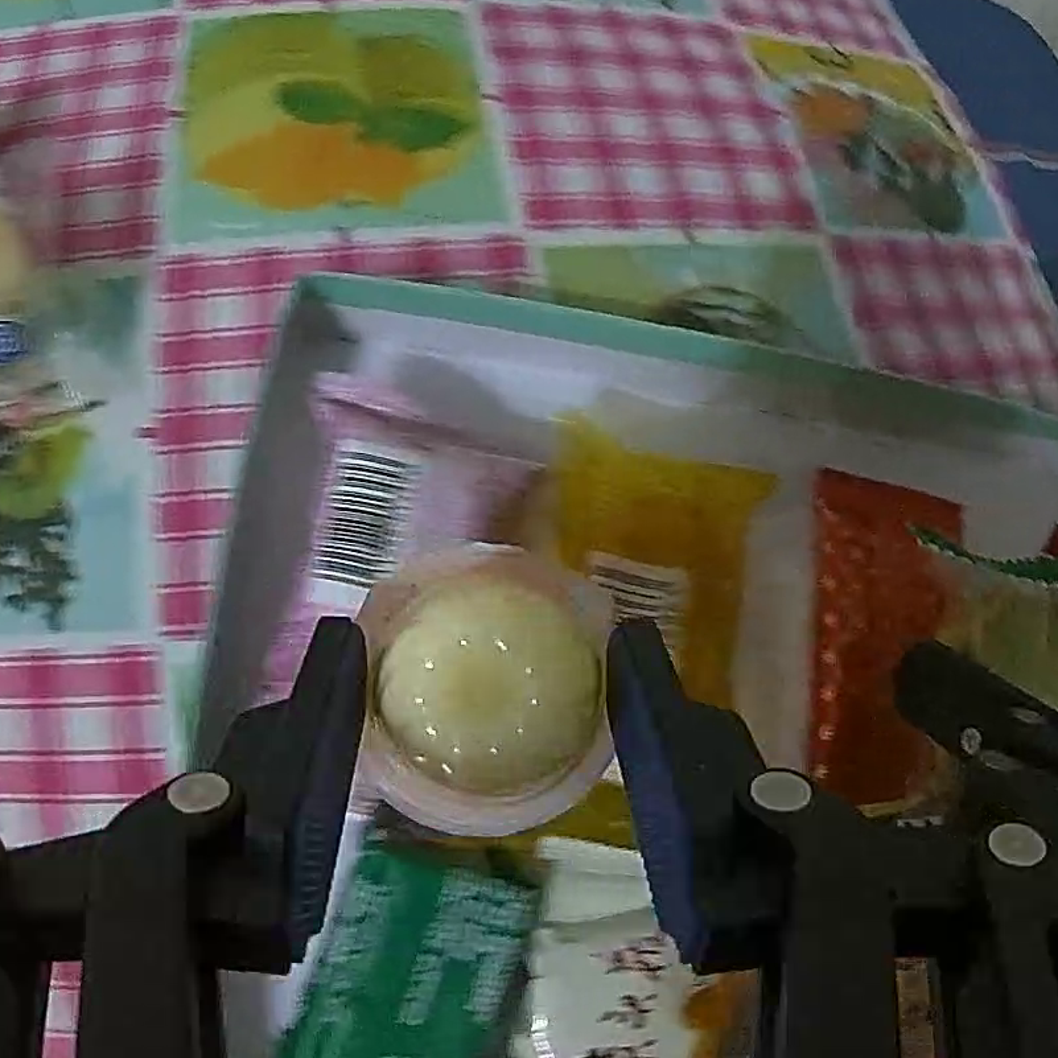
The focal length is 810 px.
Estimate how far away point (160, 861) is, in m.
0.07
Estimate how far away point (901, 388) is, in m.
0.24
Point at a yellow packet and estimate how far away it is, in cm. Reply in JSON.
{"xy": [654, 530], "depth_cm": 19.0}
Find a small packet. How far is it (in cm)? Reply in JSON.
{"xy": [398, 1025], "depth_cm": 14.6}
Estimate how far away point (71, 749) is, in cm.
18.6
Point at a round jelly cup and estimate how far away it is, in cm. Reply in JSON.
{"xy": [390, 613], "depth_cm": 12.2}
